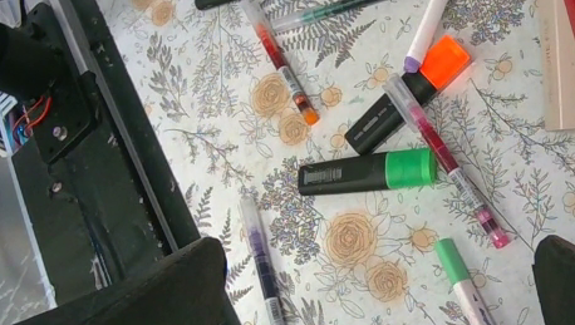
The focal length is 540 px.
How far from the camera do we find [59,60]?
611mm

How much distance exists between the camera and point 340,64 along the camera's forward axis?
43.8 cm

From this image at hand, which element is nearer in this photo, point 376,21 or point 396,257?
point 396,257

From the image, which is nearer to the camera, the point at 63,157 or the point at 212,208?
the point at 212,208

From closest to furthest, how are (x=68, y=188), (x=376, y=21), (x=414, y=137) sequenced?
(x=414, y=137), (x=376, y=21), (x=68, y=188)

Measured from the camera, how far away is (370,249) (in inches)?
14.88

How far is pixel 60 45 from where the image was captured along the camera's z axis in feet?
2.055

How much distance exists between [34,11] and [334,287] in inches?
19.61

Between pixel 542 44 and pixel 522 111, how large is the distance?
4.8 centimetres

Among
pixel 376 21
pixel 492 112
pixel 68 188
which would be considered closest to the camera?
pixel 492 112

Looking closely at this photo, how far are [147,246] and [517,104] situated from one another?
32.6 centimetres

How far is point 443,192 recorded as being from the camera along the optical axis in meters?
0.361

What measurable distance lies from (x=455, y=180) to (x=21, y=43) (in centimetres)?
44.9

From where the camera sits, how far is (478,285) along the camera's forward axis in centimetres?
33.1

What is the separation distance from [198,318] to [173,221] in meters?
0.366

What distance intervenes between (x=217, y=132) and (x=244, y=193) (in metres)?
0.066

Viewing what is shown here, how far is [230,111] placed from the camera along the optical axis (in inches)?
19.08

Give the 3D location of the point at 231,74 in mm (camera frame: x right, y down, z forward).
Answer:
(-47, -77, 496)

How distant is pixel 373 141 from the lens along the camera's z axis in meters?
0.391

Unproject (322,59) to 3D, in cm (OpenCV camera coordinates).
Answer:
(3.0, -8.4, 44.9)

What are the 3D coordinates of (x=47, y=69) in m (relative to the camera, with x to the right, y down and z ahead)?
(-0.237, -0.093, 0.596)

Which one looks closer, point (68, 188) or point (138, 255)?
point (138, 255)

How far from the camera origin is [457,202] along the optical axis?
35.4 centimetres
